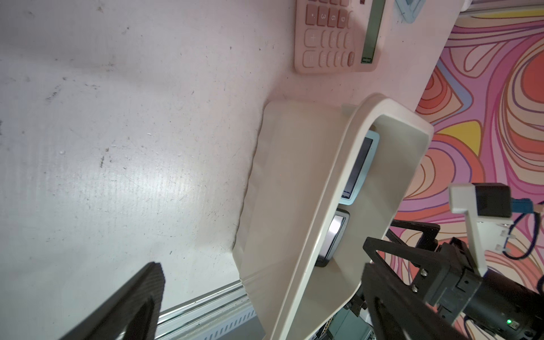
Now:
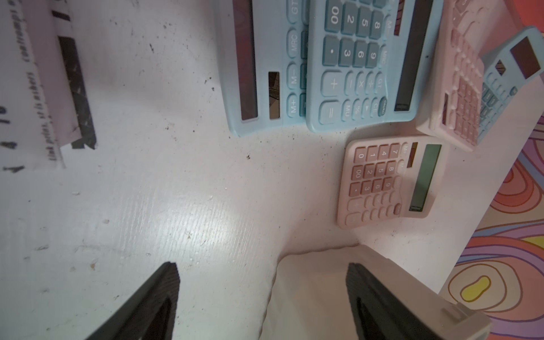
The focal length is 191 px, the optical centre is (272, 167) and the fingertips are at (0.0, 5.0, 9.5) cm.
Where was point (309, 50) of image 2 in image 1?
out of view
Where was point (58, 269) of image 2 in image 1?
out of view
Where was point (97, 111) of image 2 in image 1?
out of view
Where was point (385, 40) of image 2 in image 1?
out of view
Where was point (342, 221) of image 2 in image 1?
[299, 60]
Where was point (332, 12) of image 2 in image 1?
out of view
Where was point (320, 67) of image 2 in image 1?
out of view
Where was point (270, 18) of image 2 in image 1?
out of view
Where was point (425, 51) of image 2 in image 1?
out of view
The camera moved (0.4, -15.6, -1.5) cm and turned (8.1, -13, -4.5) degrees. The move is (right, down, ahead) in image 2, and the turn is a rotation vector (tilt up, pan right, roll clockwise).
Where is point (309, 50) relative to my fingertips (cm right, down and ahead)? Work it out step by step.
In image 1: out of view, so can't triangulate
Estimated depth ≈ 14.3 cm
Right of the camera ≈ 2.7 cm
Down from the camera ≈ -8.2 cm
From the fingertips = (right, down, depth) − fingertips = (2.7, -8.2, 14.3) − (0.0, 5.0, 9.5) = (2.7, -13.2, 4.8) cm
Between the fingers? no
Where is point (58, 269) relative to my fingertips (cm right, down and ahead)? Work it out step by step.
In image 1: out of view, so can't triangulate
Estimated depth ≈ 15.0 cm
Right of the camera ≈ -16.9 cm
Down from the camera ≈ 7.5 cm
From the fingertips = (right, down, depth) − fingertips = (-16.9, 7.5, 15.0) − (0.0, 5.0, 9.5) = (-16.9, 2.5, 5.5) cm
Between the fingers? no
